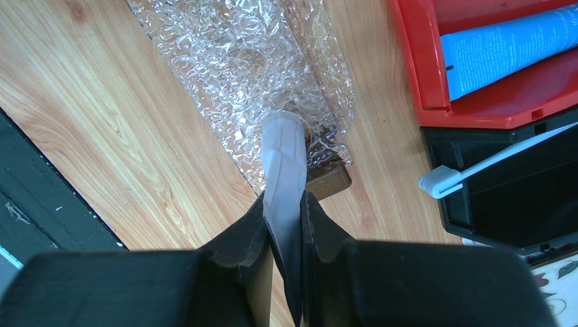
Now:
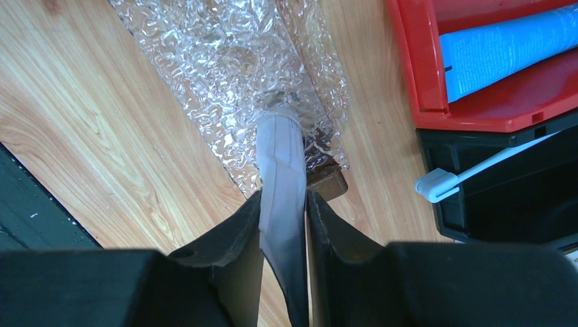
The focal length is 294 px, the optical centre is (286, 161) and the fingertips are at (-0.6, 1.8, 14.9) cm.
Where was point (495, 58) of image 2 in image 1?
[496, 57]
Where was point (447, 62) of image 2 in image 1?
[448, 61]
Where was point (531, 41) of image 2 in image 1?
[532, 40]
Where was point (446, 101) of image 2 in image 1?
[448, 99]
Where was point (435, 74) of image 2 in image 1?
[437, 73]
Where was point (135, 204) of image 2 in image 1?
[151, 199]
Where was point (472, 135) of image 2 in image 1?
[473, 132]
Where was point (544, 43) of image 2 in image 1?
[545, 42]
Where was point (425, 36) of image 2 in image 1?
[426, 37]
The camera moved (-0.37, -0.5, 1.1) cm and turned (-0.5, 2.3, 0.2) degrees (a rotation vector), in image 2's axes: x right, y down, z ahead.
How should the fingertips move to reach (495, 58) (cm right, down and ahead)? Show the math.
Match in image 1: (496, 57)
Lens distortion: small
Without the rotation = (496, 57) rotated by (0.5, -2.3, -0.2) degrees = (479, 56)
Parallax in x = 479 - 495 = -16 px
Pixels from centre = 479 - 286 = 193 px
Depth = (focal length * move right - pixels from centre * move ahead) / parallax = (294 * (-0.37) - 193 * 1.1) / (-16) = (-108.78 - 212.3) / (-16) = -321.08 / (-16) = 20.1 cm
Right of the camera ~ 14.5 cm
Down from the camera ~ -7.1 cm
From the fingertips = (right, down, depth) - fingertips = (14.5, -7.1, 20.1) - (-0.6, 1.8, 14.9) = (15.1, -8.9, 5.2) cm
Is that point where the fingertips would close? no
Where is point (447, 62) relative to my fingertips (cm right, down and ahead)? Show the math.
Match in image 1: (448, 61)
Lens distortion: small
Without the rotation = (448, 61) rotated by (0.5, -2.3, -0.2) degrees = (433, 60)
Parallax in x = 433 - 447 = -14 px
Pixels from centre = 433 - 286 = 147 px
Depth = (focal length * move right - pixels from centre * move ahead) / parallax = (294 * (-0.37) - 147 * 1.1) / (-14) = (-108.78 - 161.7) / (-14) = -270.48 / (-14) = 19.3 cm
Right of the camera ~ 10.7 cm
Down from the camera ~ -6.7 cm
From the fingertips = (right, down, depth) - fingertips = (10.7, -6.7, 19.3) - (-0.6, 1.8, 14.9) = (11.3, -8.5, 4.4) cm
Is that point where the fingertips would close? no
